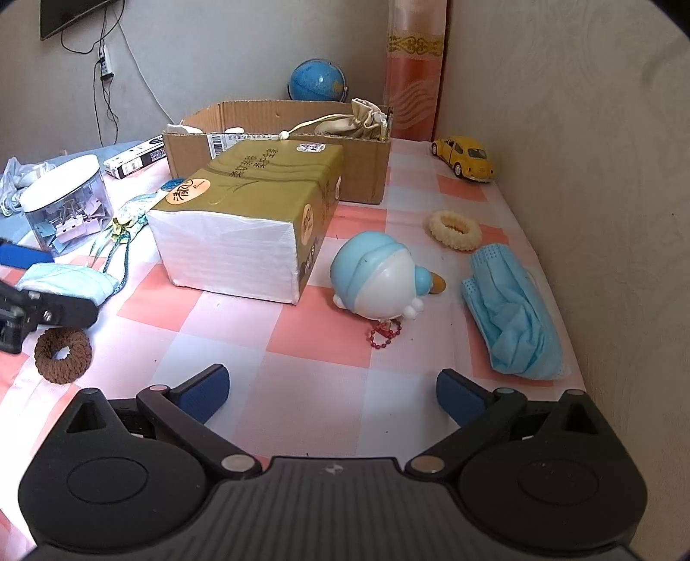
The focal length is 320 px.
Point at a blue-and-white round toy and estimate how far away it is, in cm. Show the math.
Position in the image: (377, 281)
Edges: (340, 249), (416, 315)
Apparent size = √((416 - 340)² + (315 - 249)²) = 101 px
Actual size ≈ 5.3 cm
Distance = focal length × actual size / apparent size = 320 × 5.3 / 101 = 16.8 cm
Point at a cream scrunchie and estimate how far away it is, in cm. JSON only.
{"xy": [458, 232], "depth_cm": 23.1}
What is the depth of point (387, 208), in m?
0.28
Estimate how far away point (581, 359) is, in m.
0.17
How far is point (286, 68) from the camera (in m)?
1.03
